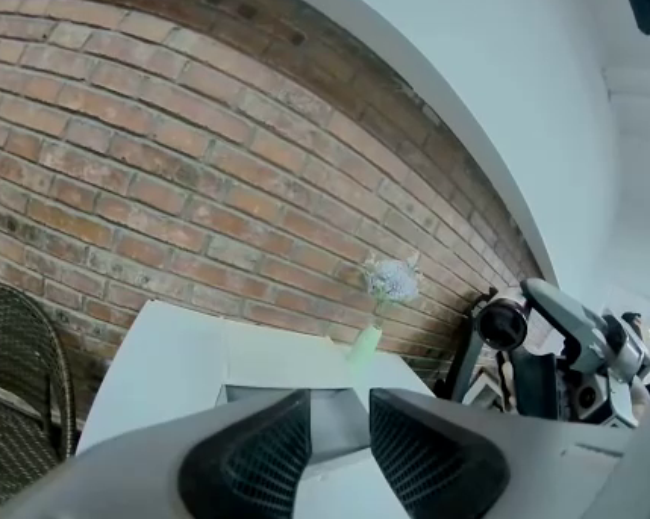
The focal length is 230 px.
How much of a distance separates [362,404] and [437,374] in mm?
854

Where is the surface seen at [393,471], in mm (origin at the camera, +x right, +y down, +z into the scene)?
(28, 90, 71)

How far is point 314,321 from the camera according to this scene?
0.622m

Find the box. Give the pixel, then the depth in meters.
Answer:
(328, 418), 0.364 meters

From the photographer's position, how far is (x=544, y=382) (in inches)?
5.34

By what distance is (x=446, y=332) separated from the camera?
875 mm

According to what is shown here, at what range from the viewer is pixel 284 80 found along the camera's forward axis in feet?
1.349

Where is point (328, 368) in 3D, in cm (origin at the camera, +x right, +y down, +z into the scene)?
(0.4, 20.8, 40.6)

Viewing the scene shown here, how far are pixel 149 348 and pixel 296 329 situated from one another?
0.364m

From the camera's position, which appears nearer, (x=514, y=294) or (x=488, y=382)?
(x=514, y=294)

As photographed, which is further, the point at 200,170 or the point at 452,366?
the point at 452,366

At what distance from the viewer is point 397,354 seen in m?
0.806

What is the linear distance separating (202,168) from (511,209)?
95.3cm

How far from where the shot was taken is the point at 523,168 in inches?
20.51

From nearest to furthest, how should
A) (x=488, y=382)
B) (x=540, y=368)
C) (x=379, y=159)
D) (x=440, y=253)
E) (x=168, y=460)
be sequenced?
(x=168, y=460) → (x=540, y=368) → (x=379, y=159) → (x=440, y=253) → (x=488, y=382)

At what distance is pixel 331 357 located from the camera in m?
0.442

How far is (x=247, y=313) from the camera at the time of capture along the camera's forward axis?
54.6 centimetres

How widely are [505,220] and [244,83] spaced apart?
3.271 feet
